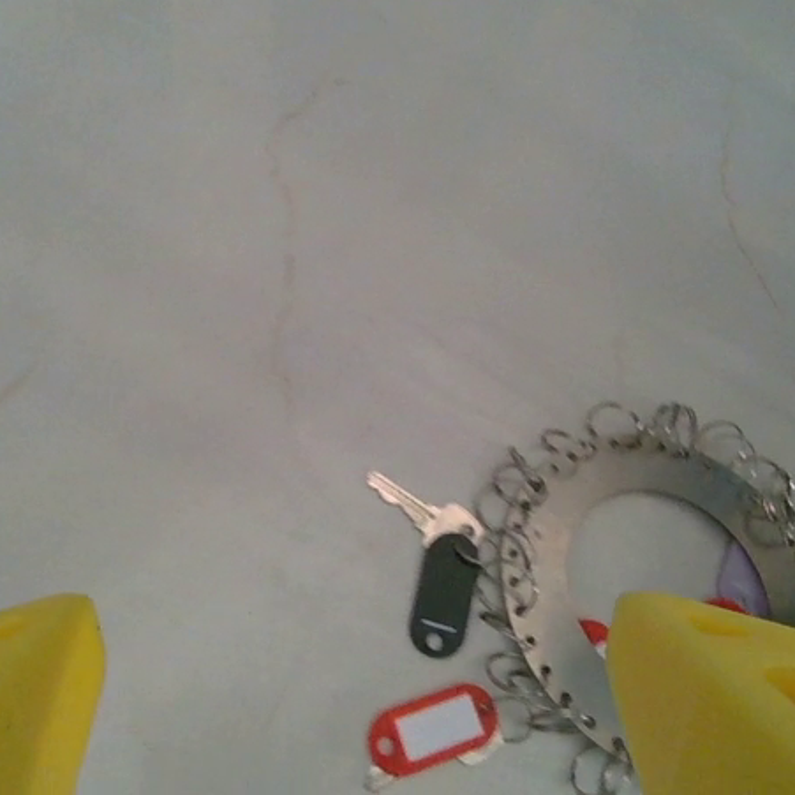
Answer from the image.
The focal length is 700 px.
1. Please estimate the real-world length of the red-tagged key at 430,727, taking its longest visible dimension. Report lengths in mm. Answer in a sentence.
Judging from the image, the red-tagged key at 430,727 is about 50mm long.
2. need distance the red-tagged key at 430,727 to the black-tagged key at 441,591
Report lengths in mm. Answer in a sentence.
The black-tagged key at 441,591 lies at a distance from the red-tagged key at 430,727 of about 48mm.
